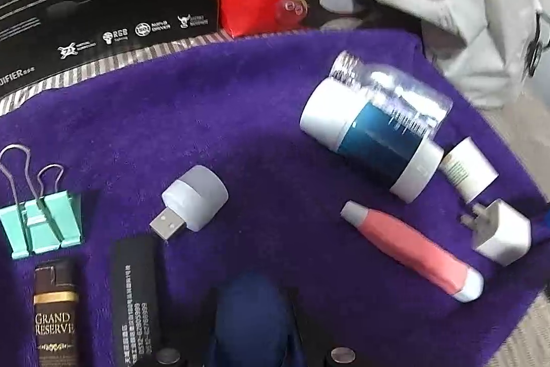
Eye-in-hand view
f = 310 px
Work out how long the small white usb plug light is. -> 3.6 centimeters
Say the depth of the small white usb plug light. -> 12.8 centimeters
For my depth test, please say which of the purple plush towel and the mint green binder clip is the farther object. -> the purple plush towel
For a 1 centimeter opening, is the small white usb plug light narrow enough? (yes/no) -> no
